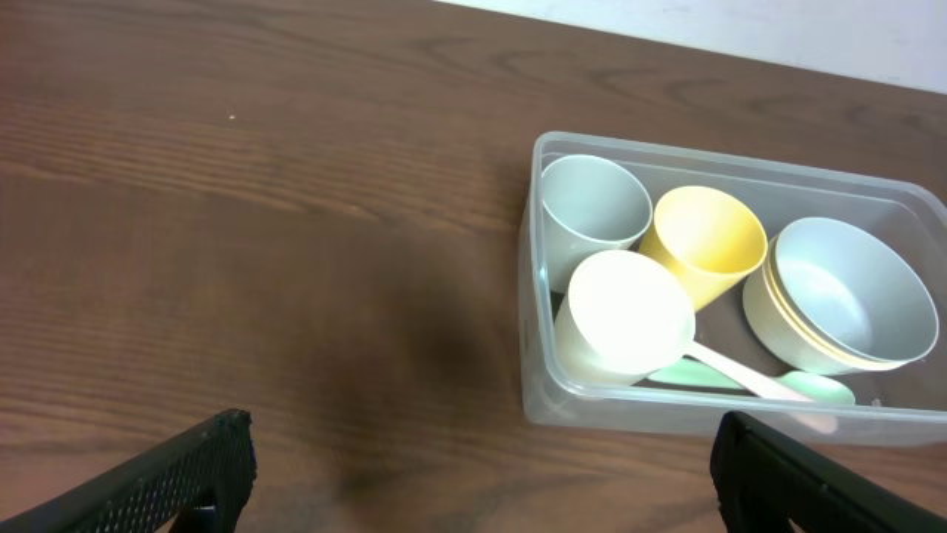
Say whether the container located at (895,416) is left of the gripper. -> Nope
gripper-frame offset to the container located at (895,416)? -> Right by 22.0 cm, then down by 10.7 cm, then forward by 12.0 cm
